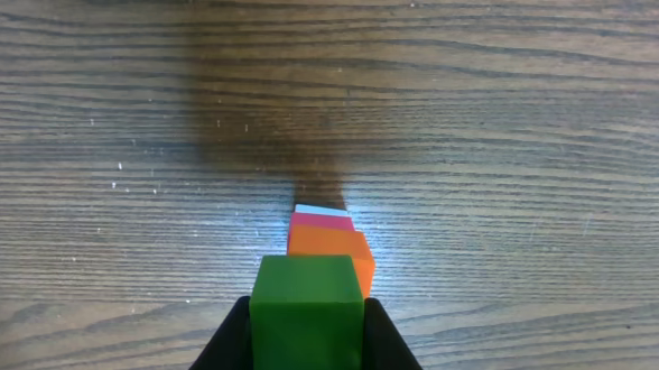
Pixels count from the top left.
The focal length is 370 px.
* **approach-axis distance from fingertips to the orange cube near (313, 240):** 3.7 centimetres
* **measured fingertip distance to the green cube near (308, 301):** 1.7 centimetres
